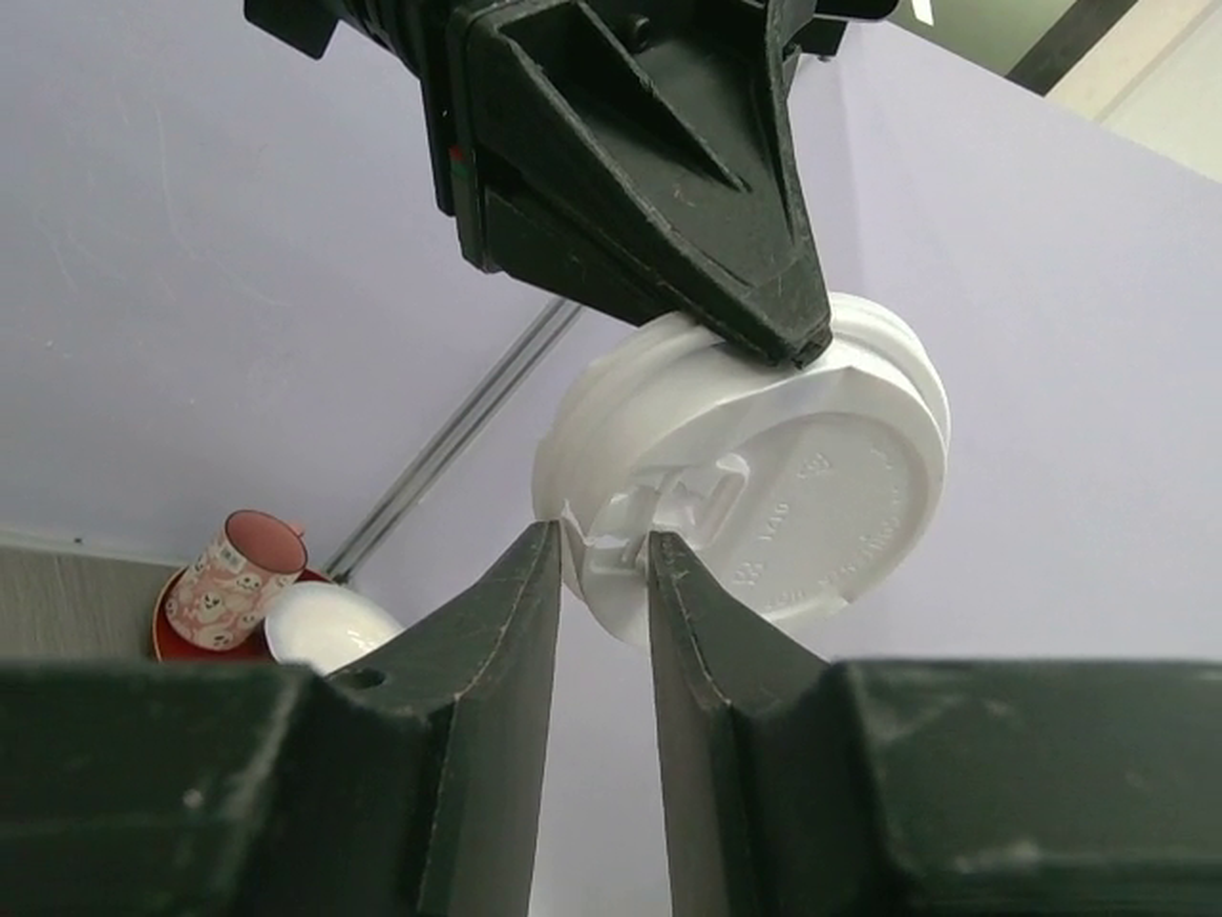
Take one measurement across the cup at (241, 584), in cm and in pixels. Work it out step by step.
Real size ≈ 7.6 cm
Edge pixels: (202, 552), (266, 604)
Size in pixels = √((266 - 202)² + (604 - 552)²) = 82 px
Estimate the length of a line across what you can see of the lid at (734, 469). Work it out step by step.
Real size ≈ 8.1 cm
Edge pixels: (533, 494), (948, 444)
Size in pixels = √((948 - 533)² + (494 - 444)²) = 418 px
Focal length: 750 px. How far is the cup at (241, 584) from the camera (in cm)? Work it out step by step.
Distance = focal length · real size / size in pixels = 750 · 7.6 / 82 = 69.5 cm
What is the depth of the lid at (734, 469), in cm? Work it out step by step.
Distance = focal length · real size / size in pixels = 750 · 8.1 / 418 = 14.5 cm
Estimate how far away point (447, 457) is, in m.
0.970
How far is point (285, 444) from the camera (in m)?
0.842
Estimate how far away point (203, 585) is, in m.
0.699
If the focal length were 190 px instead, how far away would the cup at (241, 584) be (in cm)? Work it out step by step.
Distance = focal length · real size / size in pixels = 190 · 7.6 / 82 = 17.6 cm
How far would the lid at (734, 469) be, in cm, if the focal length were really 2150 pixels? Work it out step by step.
Distance = focal length · real size / size in pixels = 2150 · 8.1 / 418 = 41.7 cm
